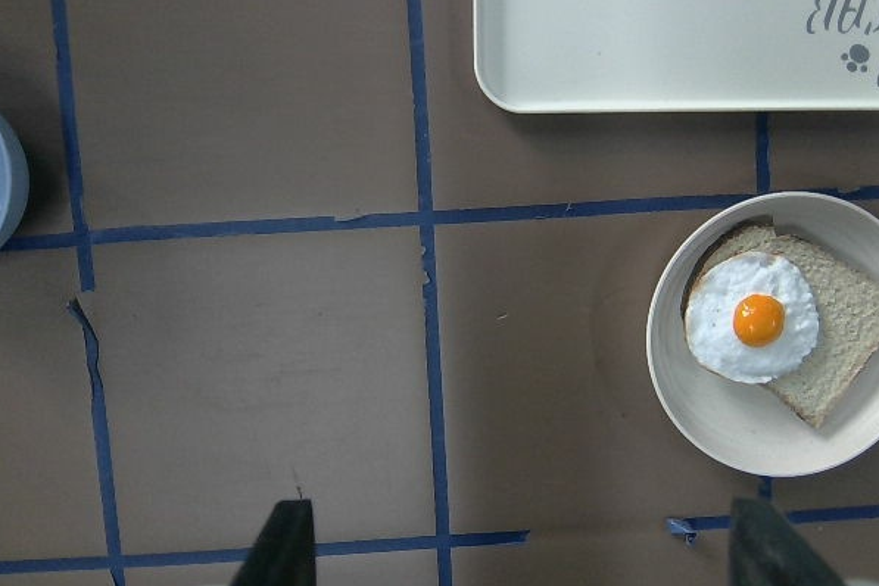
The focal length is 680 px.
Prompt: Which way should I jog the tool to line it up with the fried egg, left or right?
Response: right

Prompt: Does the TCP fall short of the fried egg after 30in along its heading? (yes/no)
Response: no

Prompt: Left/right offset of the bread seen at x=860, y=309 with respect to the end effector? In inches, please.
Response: right 10.3

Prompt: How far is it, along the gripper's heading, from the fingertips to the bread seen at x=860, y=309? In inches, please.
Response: 12.4

